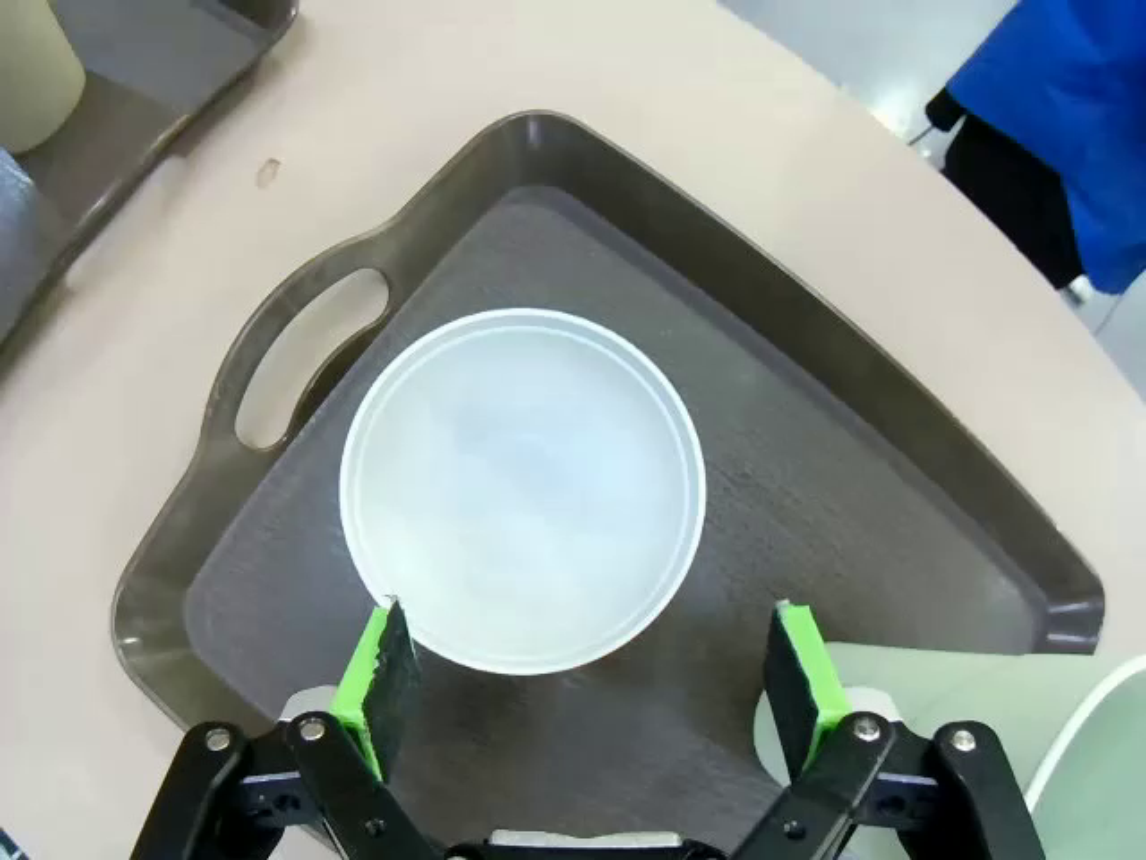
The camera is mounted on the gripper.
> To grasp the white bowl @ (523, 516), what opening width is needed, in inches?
4.5 inches
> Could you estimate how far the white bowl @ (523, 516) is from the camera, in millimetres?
230 millimetres
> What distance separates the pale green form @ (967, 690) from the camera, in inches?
5.5 inches
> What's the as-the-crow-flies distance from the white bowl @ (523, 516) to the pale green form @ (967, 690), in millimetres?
155 millimetres
